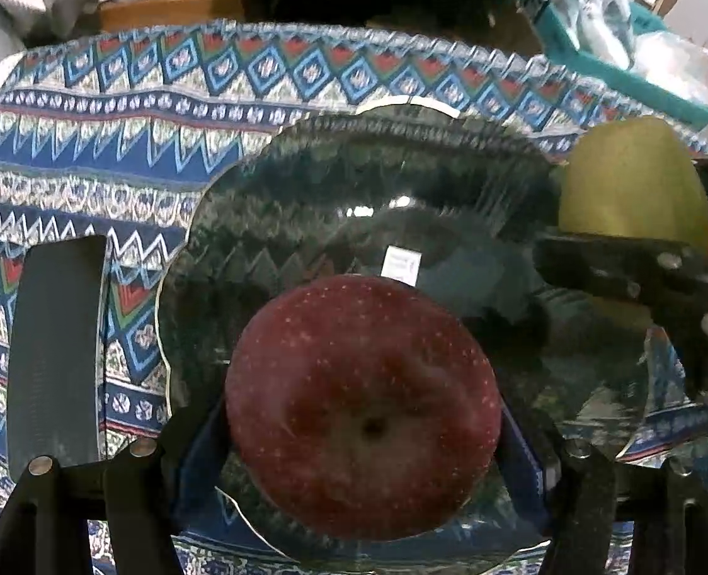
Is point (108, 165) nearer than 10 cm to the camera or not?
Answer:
no
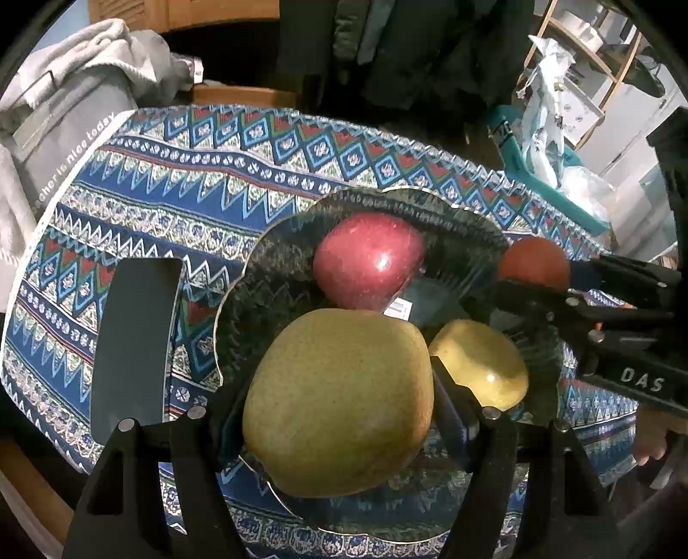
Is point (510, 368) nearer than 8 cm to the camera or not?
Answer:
no
